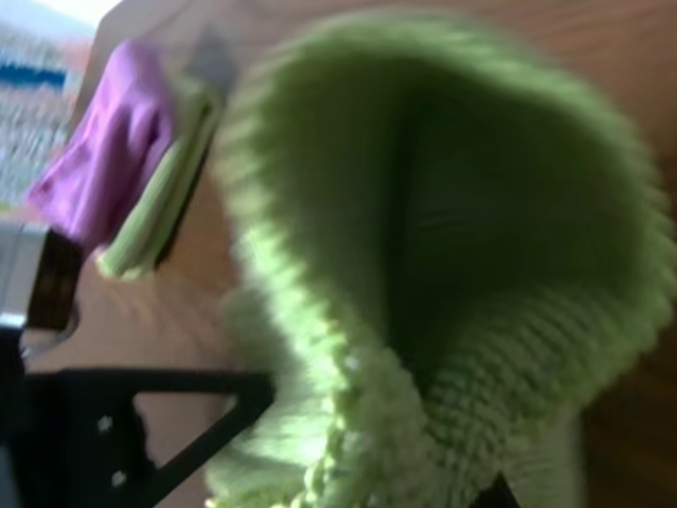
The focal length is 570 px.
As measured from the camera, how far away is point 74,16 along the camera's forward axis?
1019 millimetres

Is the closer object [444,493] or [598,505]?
[444,493]

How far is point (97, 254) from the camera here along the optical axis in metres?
0.419

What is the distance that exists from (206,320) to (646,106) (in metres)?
0.274

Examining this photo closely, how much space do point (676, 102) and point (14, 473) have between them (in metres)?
0.236

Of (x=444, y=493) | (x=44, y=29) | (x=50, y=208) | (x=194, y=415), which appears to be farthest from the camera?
(x=44, y=29)

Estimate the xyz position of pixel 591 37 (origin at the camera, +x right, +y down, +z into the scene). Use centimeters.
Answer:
(8.1, -7.0, 17.2)

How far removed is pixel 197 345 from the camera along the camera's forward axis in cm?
35.6

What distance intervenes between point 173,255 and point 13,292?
177 millimetres

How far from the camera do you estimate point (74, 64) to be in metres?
1.040

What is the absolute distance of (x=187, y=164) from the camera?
410 millimetres

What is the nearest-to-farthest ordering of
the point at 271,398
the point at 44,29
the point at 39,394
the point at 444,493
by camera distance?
the point at 444,493 → the point at 39,394 → the point at 271,398 → the point at 44,29

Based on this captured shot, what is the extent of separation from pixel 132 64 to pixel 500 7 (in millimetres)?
287

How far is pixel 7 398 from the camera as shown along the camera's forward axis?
0.208m

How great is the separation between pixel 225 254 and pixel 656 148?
258mm

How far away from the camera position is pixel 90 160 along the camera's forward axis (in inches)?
18.22

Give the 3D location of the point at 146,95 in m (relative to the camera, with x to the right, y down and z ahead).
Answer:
(-0.121, -0.101, 0.380)

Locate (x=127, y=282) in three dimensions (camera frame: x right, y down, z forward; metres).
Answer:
(-0.168, 0.022, 0.487)

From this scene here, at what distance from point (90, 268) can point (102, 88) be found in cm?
20.1

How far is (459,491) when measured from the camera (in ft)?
0.210

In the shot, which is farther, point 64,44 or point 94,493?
point 64,44

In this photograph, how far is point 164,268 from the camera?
429mm

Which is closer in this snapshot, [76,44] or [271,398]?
[271,398]
